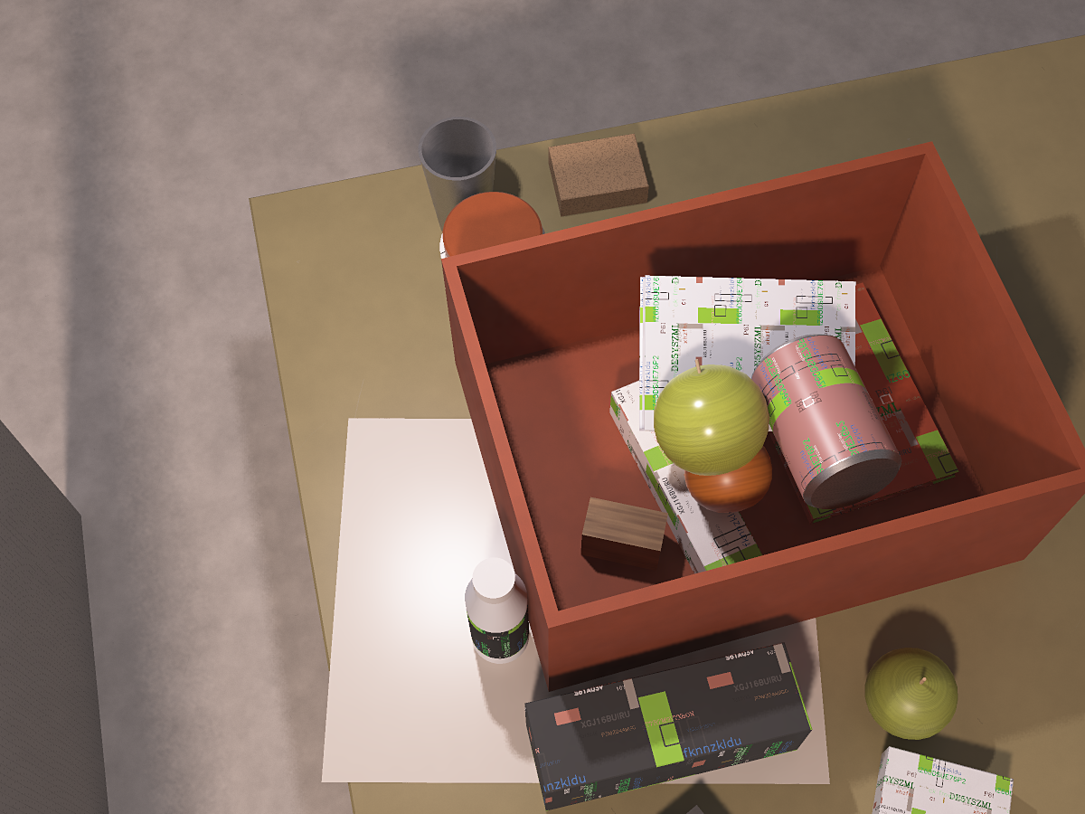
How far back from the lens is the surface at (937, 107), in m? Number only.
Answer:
1.31
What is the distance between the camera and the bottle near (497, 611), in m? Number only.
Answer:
0.97
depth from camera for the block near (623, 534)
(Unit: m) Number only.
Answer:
1.07
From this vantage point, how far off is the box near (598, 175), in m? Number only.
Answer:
1.24
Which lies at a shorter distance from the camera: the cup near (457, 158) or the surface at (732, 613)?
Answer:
surface at (732, 613)
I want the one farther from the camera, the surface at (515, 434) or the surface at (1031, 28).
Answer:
surface at (1031, 28)
